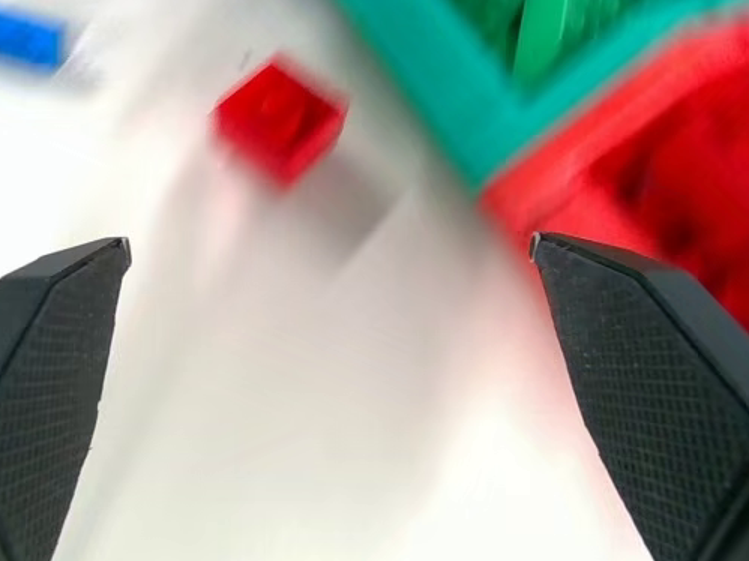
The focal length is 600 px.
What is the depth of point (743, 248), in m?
0.164
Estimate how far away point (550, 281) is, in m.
0.099
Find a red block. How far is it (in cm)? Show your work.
Location: (281, 123)
Opposite edges: (240, 84), (324, 152)
Apparent size = sqrt((324 - 240)**2 + (152 - 84)**2) = 108 px
True size ~ 3.6 cm
Distance from the camera = focal length * true size / apparent size = 600 * 3.6 / 108 = 20.0 cm
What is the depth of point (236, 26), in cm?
24.4
